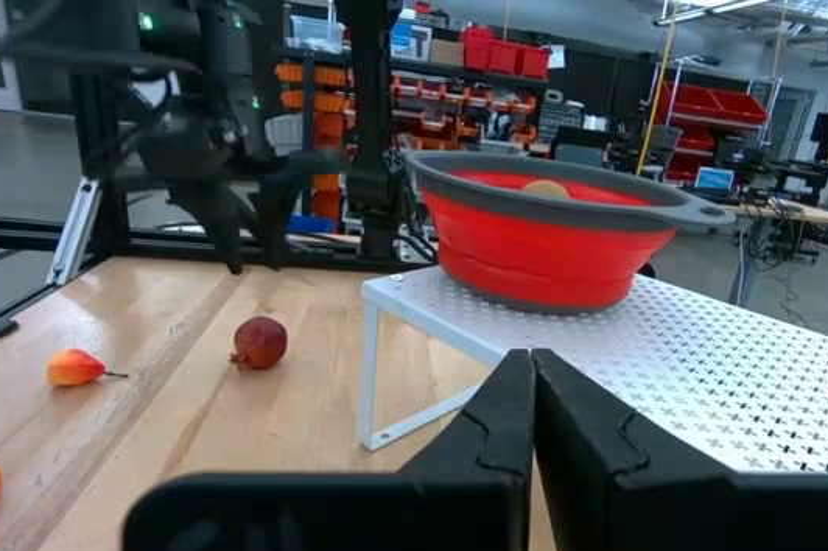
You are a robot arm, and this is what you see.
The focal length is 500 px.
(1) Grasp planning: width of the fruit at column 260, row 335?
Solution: roughly 1.7 inches
